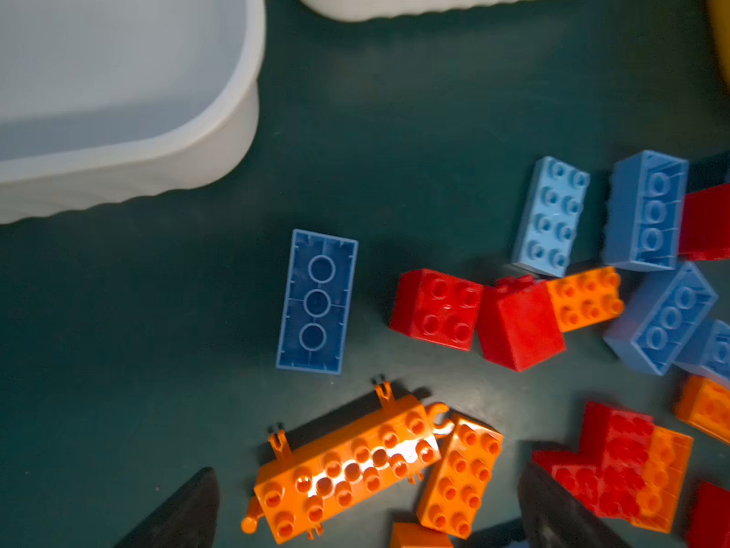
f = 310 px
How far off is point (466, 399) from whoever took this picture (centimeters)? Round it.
19 centimeters

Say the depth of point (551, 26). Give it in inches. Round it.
8 inches

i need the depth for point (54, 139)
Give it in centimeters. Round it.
15 centimeters

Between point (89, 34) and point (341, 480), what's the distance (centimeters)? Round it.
24 centimeters

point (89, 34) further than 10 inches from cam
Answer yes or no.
No

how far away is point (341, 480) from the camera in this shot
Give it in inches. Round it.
6 inches

